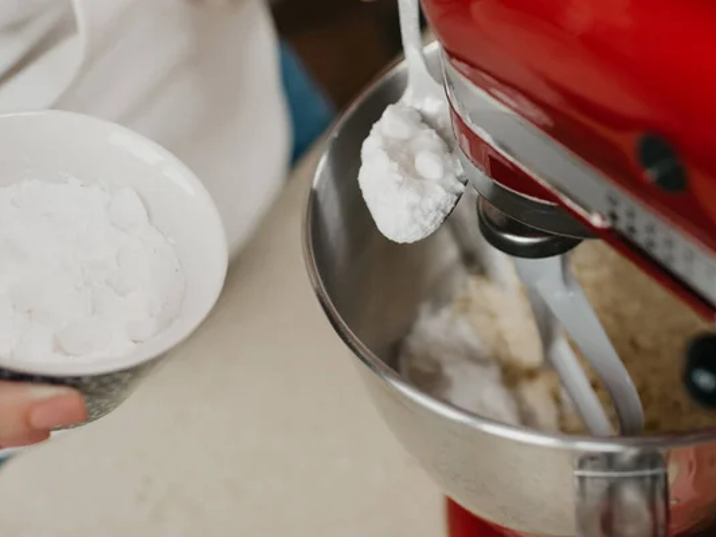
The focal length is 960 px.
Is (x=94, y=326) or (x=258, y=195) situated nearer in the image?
(x=94, y=326)

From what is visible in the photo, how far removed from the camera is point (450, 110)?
39cm

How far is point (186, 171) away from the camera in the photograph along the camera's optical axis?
46 centimetres

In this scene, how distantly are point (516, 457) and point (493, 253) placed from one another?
0.25 meters

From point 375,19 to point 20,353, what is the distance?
1080 millimetres

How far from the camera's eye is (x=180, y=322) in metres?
0.42

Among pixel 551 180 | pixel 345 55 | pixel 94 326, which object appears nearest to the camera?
pixel 551 180

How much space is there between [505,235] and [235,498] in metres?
0.26

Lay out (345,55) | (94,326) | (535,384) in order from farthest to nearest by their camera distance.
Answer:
(345,55), (535,384), (94,326)

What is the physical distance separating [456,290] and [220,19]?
28cm

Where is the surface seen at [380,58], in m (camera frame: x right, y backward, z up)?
(0.03, -1.39, 0.30)

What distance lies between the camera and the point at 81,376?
15.3 inches

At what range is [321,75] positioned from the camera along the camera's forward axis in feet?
4.55

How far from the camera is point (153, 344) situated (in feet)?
1.34

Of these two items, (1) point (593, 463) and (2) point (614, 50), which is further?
(1) point (593, 463)

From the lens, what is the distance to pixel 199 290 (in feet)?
1.44

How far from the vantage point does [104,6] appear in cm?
58

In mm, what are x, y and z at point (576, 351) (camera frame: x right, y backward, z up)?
(128, -560, -48)

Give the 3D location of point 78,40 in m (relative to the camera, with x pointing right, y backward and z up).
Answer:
(-0.17, -0.59, 0.14)

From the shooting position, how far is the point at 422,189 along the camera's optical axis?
1.33 ft

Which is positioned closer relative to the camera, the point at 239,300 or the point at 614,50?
the point at 614,50

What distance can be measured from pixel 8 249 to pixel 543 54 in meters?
0.28

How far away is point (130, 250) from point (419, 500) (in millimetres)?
221
